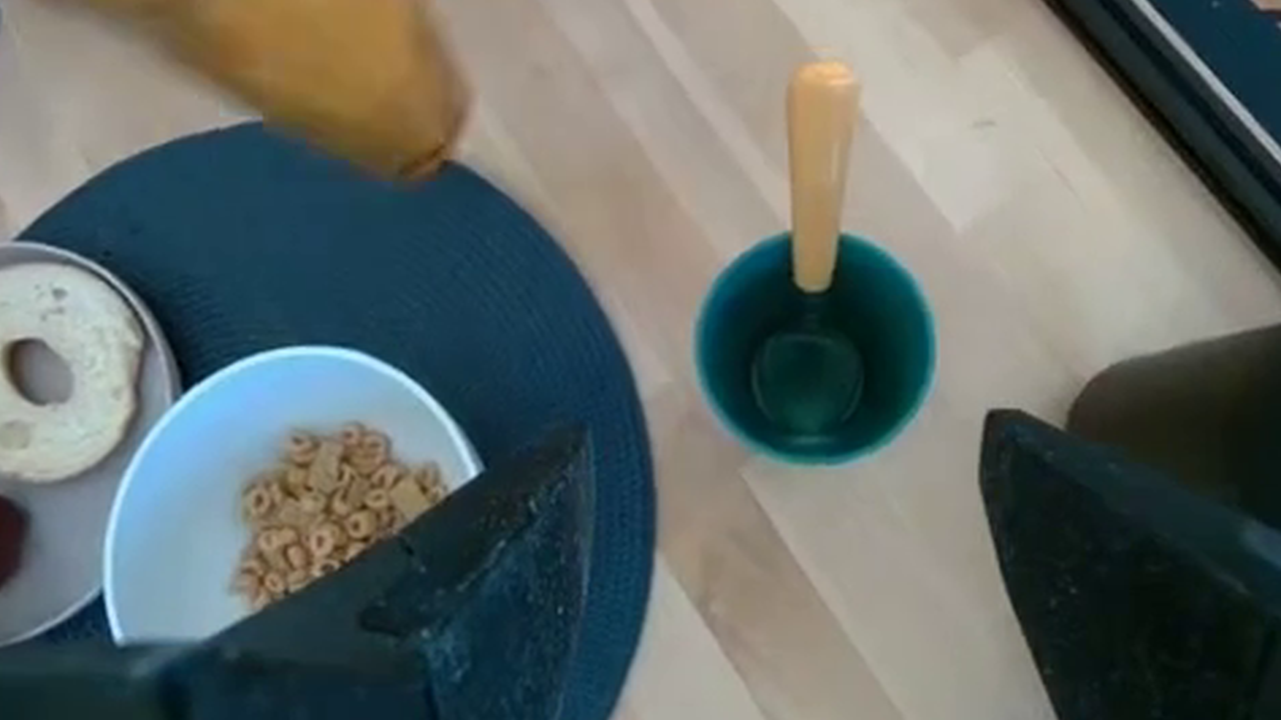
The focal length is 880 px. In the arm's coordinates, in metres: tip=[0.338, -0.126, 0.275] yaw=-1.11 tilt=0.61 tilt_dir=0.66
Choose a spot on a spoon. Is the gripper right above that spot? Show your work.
Spoon: pixel (808, 366)
Going straight down, the gripper lands at: (806, 510)
Offset right in the picture: about 0.003 m
Offset up in the picture: about 0.059 m
Picture right, in the arm's axes = (cos(yaw), sin(yaw)) = (cos(-1.11), sin(-1.11)) = (0.445, -0.896)
Picture up, in the arm's axes = (-sin(yaw), cos(yaw)) = (0.896, 0.445)
Move = offset right * picture right + offset up * picture up = 0.003 * (0.445, -0.896) + 0.059 * (0.896, 0.445) = (0.054, 0.024) m
Goal = tip + move = (0.338, -0.126) + (0.054, 0.024) = (0.392, -0.102) m
Distance to move = sqrt(0.054^2 + 0.024^2) = 0.059 m
Lined up (within 0.02 m)? 0.059 >= 0.02, so no
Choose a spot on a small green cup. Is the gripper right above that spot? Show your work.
Small green cup: pixel (878, 312)
Going straight down, the gripper lands at: (806, 510)
Offset right in the picture: about 0.029 m
Offset up in the picture: about 0.068 m
Picture right, in the arm's axes = (cos(yaw), sin(yaw)) = (cos(-1.11), sin(-1.11)) = (0.445, -0.896)
Picture up, in the arm's axes = (-sin(yaw), cos(yaw)) = (0.896, 0.445)
Move = offset right * picture right + offset up * picture up = 0.029 * (0.445, -0.896) + 0.068 * (0.896, 0.445) = (0.074, 0.004) m
Goal = tip + move = (0.338, -0.126) + (0.074, 0.004) = (0.412, -0.122) m
Distance to move = sqrt(0.074^2 + 0.004^2) = 0.074 m
Lined up (within 0.02 m)? 0.074 >= 0.02, so no
